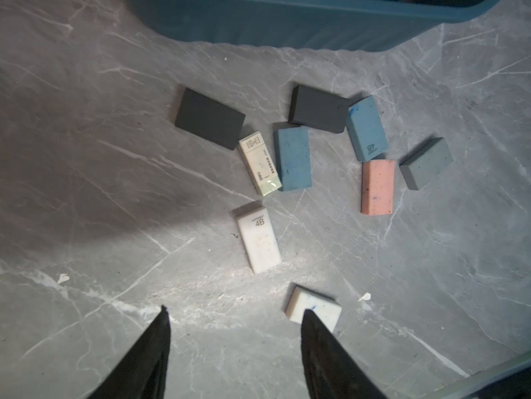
**In a list sorted by decreasing x-coordinate, would an object exactly at the image centre come before or after the blue eraser at (365, 128)?**
after

**To move the blue eraser at (365, 128) farther from the frame's centre, would a left or right pan of the camera help?**
left

**Which side of the photo, bottom or top, should a crop start from so that the small white eraser at (255, 223) disappears before the blue eraser at (365, 128)?**
bottom

